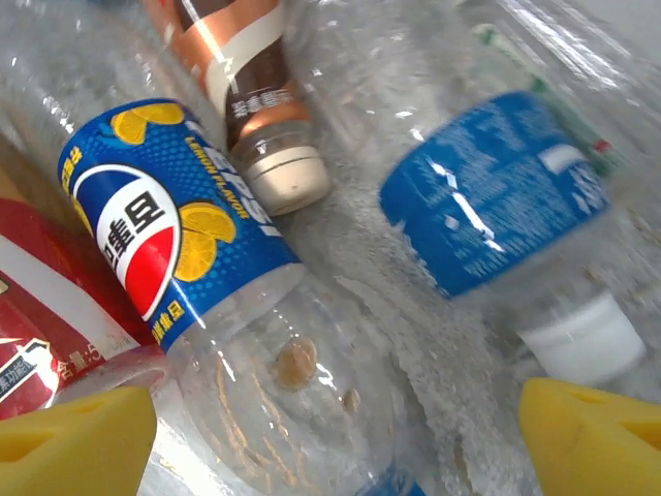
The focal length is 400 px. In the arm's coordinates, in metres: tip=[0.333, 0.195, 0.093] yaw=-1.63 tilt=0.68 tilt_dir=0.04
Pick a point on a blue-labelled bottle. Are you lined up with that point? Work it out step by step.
Blue-labelled bottle: pixel (176, 233)
Where the gripper would land if lowered straight down: (350, 376)
Offset right in the picture ≈ -0.049 m
Offset up in the picture ≈ 0.047 m
Picture right, in the arm's axes = (cos(yaw), sin(yaw)) = (cos(-1.63), sin(-1.63)) = (-0.059, -0.998)
Picture up, in the arm's axes = (-sin(yaw), cos(yaw)) = (0.998, -0.059)
Move = offset right × picture right + offset up × picture up = -0.049 × (-0.059, -0.998) + 0.047 × (0.998, -0.059) = (0.050, 0.046) m
Goal = tip + move = (0.333, 0.195) + (0.050, 0.046) = (0.383, 0.241) m
Length of the move = √(0.050² + 0.046²) = 0.068 m
Lined up (within 0.02 m)? 0.068 ≥ 0.02, so no
